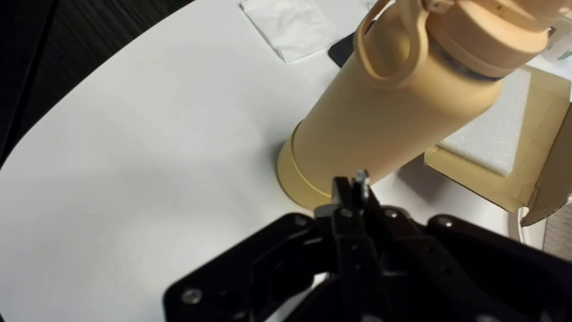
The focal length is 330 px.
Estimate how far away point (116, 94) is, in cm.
32.2
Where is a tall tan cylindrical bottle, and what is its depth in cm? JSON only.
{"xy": [416, 84], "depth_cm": 17.9}
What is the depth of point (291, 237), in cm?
11.0
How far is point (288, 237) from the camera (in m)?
0.11
